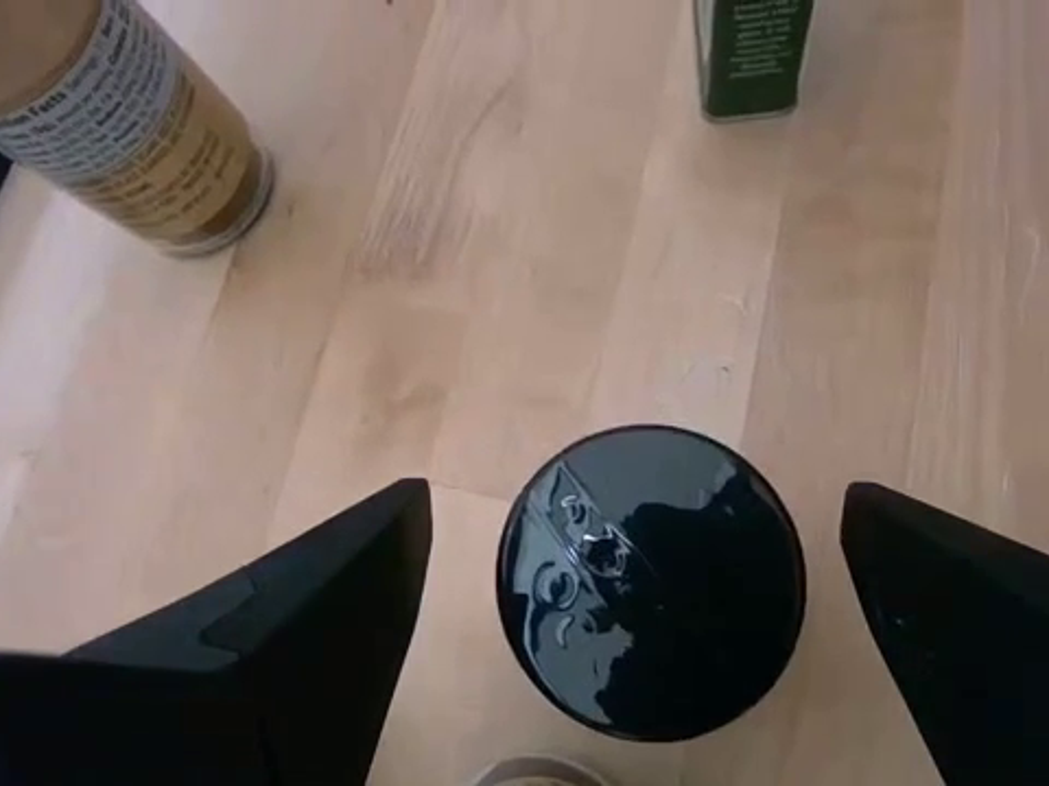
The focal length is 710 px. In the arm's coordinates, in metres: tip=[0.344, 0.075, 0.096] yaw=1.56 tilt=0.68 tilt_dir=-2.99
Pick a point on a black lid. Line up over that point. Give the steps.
Black lid: at (652, 573)
Where the gripper would land: (639, 523)
Offset right in the picture ≈ 0.002 m
Offset up in the picture ≈ -0.009 m
Picture right, in the arm's axes = (cos(yaw), sin(yaw)) = (cos(1.56), sin(1.56)) = (0.011, 1.000)
Picture up, in the arm's axes = (-sin(yaw), cos(yaw)) = (-1.000, 0.011)
Move = offset right × picture right + offset up × picture up = 0.002 × (0.011, 1.000) + (-0.009) × (-1.000, 0.011) = (0.009, 0.002) m
Target = tip + move = (0.344, 0.075) + (0.009, 0.002) = (0.353, 0.077) m
Length of the move = √(0.009² + 0.002²) = 0.009 m
Already lined up (within 0.02 m)? 0.009 < 0.02, so yes
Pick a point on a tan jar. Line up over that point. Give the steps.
Tan jar: at (132, 110)
Where the gripper would land: (639, 523)
Offset right in the picture ≈ -0.138 m
Offset up in the picture ≈ 0.123 m
Picture right, in the arm's axes = (cos(yaw), sin(yaw)) = (cos(1.56), sin(1.56)) = (0.011, 1.000)
Picture up, in the arm's axes = (-sin(yaw), cos(yaw)) = (-1.000, 0.011)
Move = offset right × picture right + offset up × picture up = -0.138 × (0.011, 1.000) + 0.123 × (-1.000, 0.011) = (-0.125, -0.137) m
Target = tip + move = (0.344, 0.075) + (-0.125, -0.137) = (0.219, -0.062) m
Length of the move = √((-0.125)² + (-0.137)²) = 0.185 m
Already lined up (within 0.02 m)? 0.185 ≥ 0.02, so no
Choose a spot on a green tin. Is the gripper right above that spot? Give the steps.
Green tin: at (755, 55)
Where the gripper would land: (639, 523)
Offset right in the picture ≈ 0.036 m
Offset up in the picture ≈ 0.146 m
Picture right, in the arm's axes = (cos(yaw), sin(yaw)) = (cos(1.56), sin(1.56)) = (0.011, 1.000)
Picture up, in the arm's axes = (-sin(yaw), cos(yaw)) = (-1.000, 0.011)
Move = offset right × picture right + offset up × picture up = 0.036 × (0.011, 1.000) + 0.146 × (-1.000, 0.011) = (-0.146, 0.038) m
Target = tip + move = (0.344, 0.075) + (-0.146, 0.038) = (0.198, 0.113) m
Length of the move = √((-0.146)² + 0.038²) = 0.151 m
Lined up (within 0.02 m)? 0.151 ≥ 0.02, so no
